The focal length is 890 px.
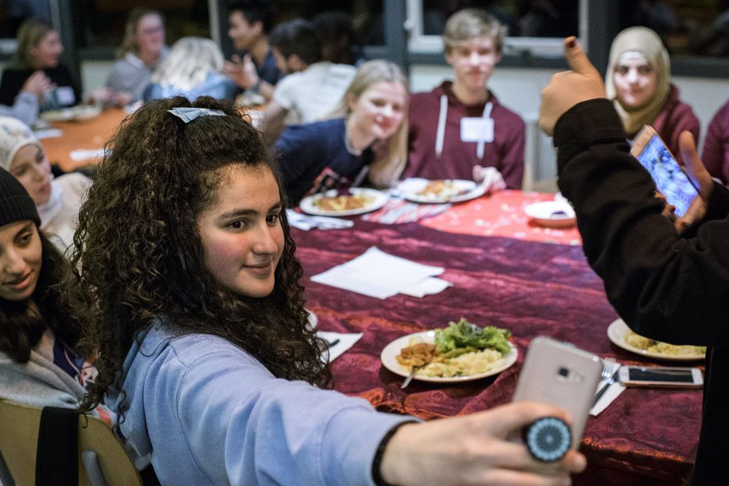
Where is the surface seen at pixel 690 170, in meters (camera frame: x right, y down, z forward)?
(0.59, -0.13, 1.58)

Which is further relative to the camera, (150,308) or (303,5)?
(303,5)

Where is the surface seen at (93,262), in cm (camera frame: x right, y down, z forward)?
(-44, 3, 146)

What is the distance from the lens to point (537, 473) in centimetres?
79

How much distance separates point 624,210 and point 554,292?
1301 mm

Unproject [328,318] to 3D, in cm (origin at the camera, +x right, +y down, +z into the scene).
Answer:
(-10, 20, 239)

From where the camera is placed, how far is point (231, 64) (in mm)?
6348

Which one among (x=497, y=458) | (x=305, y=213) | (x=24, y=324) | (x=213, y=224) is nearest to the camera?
(x=497, y=458)

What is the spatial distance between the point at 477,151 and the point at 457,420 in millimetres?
3445

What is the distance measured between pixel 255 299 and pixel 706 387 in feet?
2.41

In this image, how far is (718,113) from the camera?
401 centimetres

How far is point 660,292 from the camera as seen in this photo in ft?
3.72

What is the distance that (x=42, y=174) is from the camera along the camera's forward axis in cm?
298

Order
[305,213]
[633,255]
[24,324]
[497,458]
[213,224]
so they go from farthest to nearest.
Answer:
[305,213] → [24,324] → [213,224] → [633,255] → [497,458]

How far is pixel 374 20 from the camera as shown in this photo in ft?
22.6

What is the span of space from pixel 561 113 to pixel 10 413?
1.30 meters

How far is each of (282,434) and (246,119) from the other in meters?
0.74

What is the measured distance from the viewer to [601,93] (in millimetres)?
1308

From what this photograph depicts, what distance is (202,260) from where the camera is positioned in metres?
1.42

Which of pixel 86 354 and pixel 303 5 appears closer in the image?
pixel 86 354

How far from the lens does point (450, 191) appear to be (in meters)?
3.59

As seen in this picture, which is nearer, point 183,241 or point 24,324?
point 183,241

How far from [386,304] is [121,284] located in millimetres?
1151
